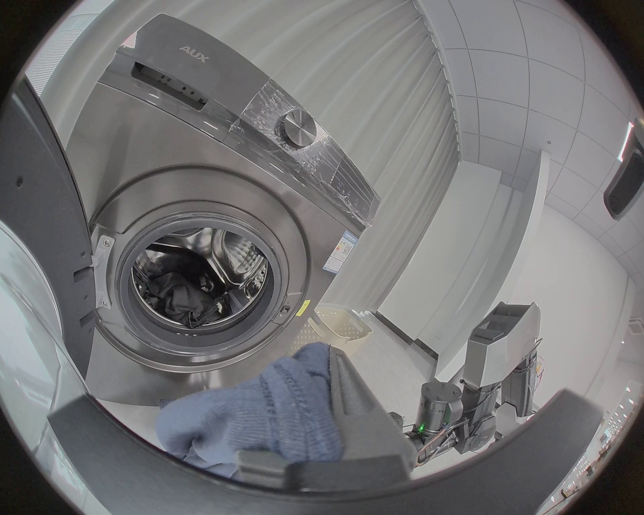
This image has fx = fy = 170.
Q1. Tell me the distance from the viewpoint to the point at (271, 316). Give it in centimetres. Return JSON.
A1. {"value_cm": 40.0}

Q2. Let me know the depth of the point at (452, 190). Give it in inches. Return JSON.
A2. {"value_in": 84.2}

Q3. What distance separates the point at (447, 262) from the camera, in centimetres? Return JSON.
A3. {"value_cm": 207.5}

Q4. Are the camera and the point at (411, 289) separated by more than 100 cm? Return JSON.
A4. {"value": true}

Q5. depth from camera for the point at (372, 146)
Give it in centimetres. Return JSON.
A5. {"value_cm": 99.6}

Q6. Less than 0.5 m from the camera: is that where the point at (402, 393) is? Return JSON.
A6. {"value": false}

